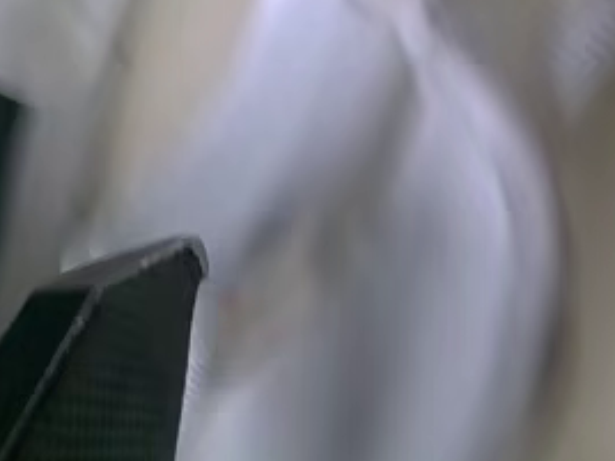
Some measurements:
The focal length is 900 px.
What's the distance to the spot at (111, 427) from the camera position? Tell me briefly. Roughly 8.0 cm.
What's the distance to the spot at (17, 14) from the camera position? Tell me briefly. Roughly 24.1 cm.
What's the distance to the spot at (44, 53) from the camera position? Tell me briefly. Roughly 24.8 cm.
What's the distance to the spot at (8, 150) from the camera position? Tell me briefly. Roughly 25.4 cm.
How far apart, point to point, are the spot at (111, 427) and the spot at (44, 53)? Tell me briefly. Around 18.7 cm, point to point.
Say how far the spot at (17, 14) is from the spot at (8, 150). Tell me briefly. Somewhere around 3.7 cm.
